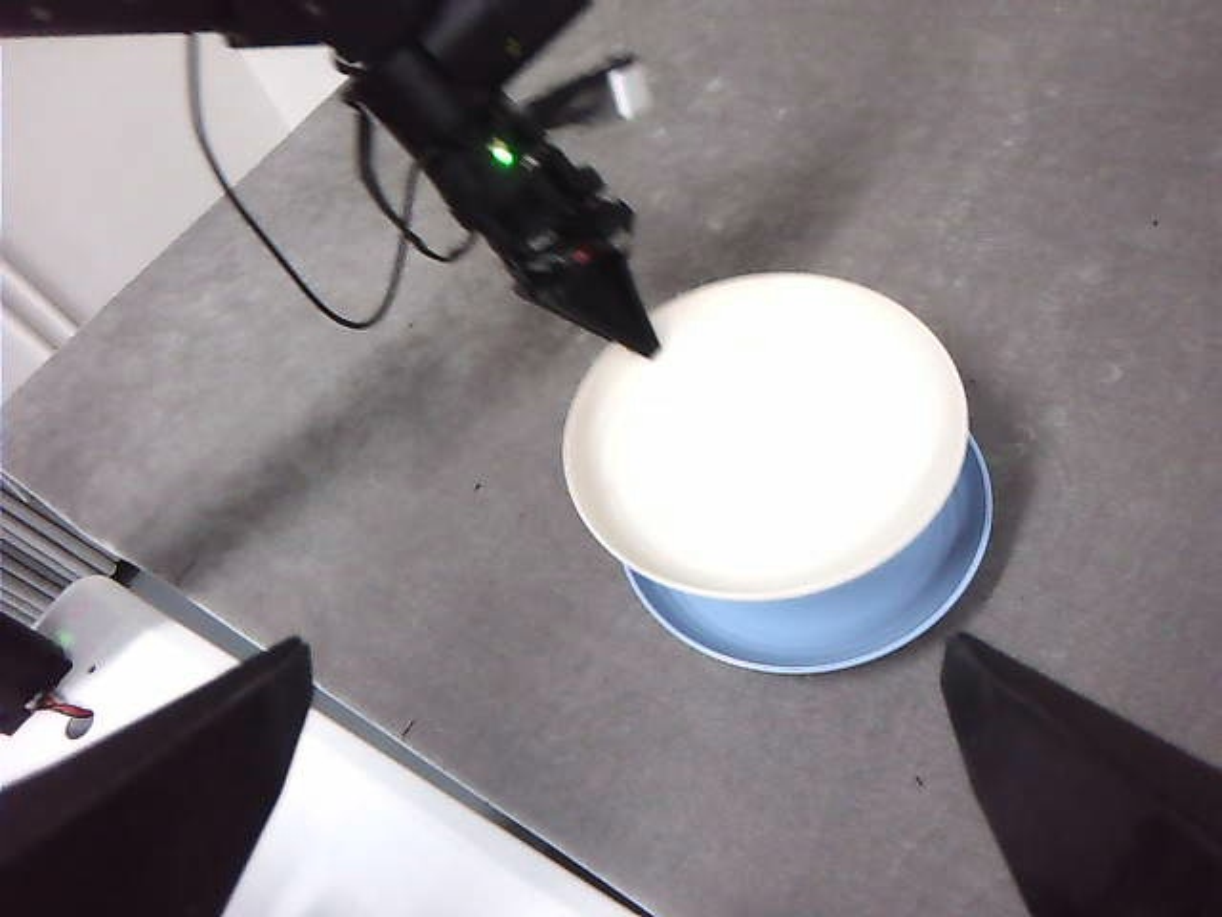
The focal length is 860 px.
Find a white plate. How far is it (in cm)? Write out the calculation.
Pixel: (764, 430)
Edges: (564, 436), (967, 436)
Size in the image = 967 - 564 = 403 px
Physical size ≈ 19.5 cm
Distance from the camera = focal length * physical size / size in the image = 860 * 19.5 / 403 = 41.6 cm
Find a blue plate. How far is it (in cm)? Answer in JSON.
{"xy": [879, 619], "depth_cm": 43.6}
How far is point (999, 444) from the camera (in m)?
0.483
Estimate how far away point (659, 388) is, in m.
0.463
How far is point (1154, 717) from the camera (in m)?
0.388
